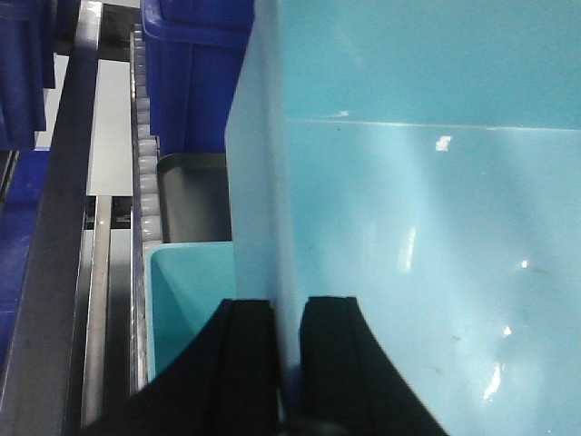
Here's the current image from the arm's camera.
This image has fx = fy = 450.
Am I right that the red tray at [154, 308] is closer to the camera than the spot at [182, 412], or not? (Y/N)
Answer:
No red tray visible.
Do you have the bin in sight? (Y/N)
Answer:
Y.
